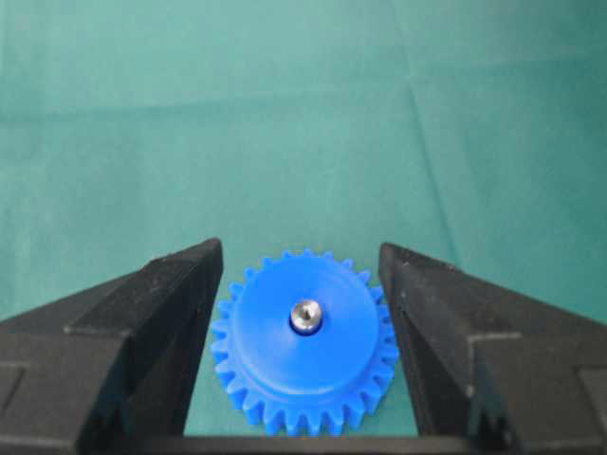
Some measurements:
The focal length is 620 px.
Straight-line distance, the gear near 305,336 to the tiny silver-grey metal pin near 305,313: one centimetre.
